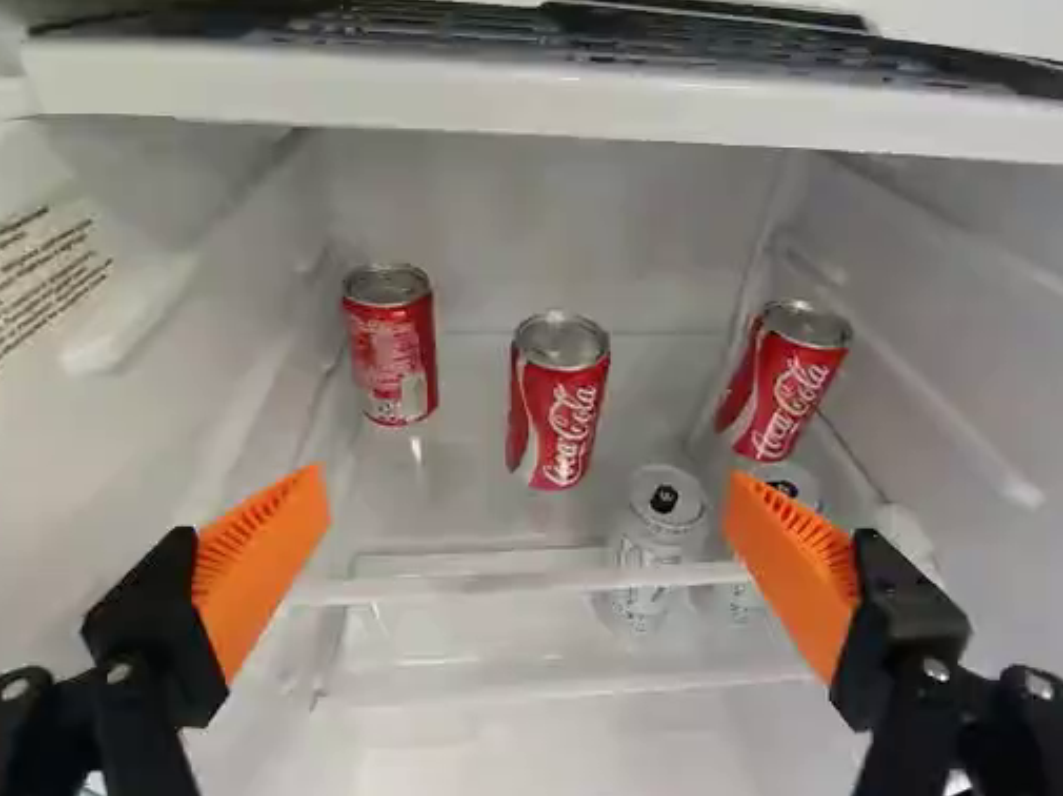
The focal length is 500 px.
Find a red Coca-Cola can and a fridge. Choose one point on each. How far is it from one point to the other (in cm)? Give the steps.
Red Coca-Cola can: at (560, 348), depth: about 27.7 cm
Fridge: at (659, 93), depth: about 13.0 cm
Difference in the image plane: about 6.3 cm
Depth difference = 27.7 - 13.0 = 14.7 cm
Straight-line distance = sqrt(difference in the image plane^2 + depth difference^2) = sqrt(6.3^2 + 14.7^2) = 16.0 cm
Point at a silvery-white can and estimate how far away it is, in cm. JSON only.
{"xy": [664, 525], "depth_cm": 33.0}
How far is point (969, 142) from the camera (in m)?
0.147
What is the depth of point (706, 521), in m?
0.337
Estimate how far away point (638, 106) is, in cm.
13.2
